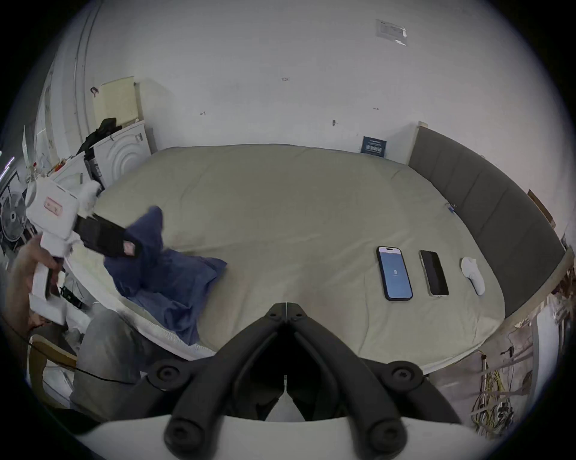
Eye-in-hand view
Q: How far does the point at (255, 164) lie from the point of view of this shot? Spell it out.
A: thirty inches
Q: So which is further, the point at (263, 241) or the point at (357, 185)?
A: the point at (357, 185)
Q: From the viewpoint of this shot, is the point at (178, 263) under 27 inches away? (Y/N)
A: Y
